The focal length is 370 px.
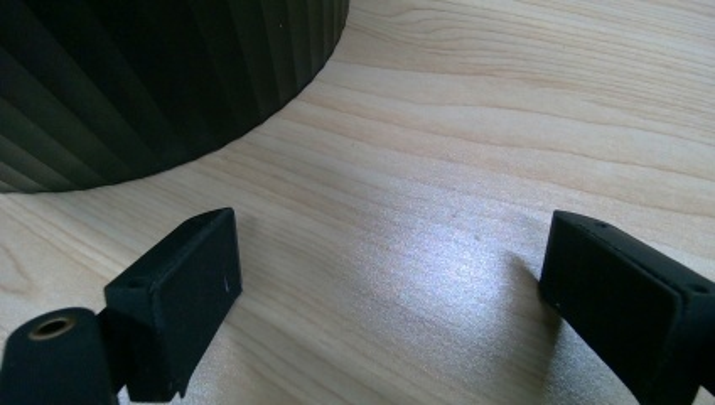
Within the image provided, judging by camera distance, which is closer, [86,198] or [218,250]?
[218,250]

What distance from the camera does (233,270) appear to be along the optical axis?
8.4 centimetres

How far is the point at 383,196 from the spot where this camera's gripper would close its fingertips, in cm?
0.8

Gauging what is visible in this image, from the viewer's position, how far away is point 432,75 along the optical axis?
0.452 feet

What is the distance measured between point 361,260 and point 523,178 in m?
0.06

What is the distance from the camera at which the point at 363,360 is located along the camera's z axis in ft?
0.30

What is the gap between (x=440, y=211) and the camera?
0.363 ft

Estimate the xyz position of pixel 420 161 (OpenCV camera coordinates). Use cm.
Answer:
(2.1, -1.3, 11.9)

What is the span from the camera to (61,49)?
0.07 metres

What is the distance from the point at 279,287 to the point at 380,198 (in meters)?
0.04

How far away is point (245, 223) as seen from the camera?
0.11 m

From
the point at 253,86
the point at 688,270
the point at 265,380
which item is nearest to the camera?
the point at 688,270

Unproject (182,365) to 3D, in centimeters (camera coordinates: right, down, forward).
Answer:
(-3.0, 2.8, 6.3)

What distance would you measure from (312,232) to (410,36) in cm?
9.3

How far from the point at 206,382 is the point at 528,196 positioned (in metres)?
0.10

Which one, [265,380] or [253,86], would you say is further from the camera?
[253,86]

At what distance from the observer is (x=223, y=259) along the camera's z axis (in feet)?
0.26

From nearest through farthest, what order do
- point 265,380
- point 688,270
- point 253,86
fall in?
point 688,270
point 265,380
point 253,86

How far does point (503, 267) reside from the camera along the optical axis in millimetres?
103

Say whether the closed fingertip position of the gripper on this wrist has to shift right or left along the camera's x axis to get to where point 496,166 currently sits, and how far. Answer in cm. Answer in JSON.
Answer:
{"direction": "right", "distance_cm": 3.6}

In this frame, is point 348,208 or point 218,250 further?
point 348,208

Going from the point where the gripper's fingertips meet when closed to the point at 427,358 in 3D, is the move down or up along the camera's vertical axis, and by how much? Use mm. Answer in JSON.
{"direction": "down", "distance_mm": 32}

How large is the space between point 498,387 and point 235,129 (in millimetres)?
105

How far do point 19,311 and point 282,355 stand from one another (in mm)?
73

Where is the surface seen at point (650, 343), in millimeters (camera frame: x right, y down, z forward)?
(49, 24, 61)

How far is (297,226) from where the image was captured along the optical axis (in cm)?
10.8

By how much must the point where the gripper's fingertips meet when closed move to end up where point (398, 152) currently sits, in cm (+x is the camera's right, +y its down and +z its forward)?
(0.5, -2.3, 0.8)
